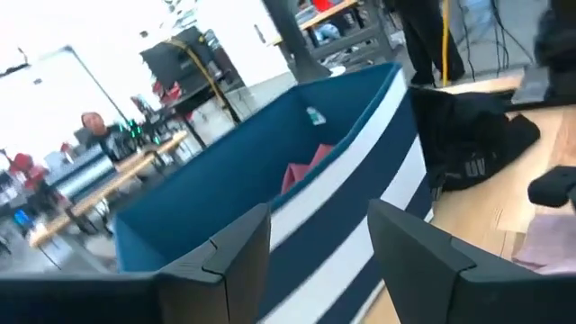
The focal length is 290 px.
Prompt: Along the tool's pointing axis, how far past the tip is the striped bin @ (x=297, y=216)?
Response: 12 centimetres

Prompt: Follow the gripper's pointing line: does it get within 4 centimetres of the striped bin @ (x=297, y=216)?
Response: Nope

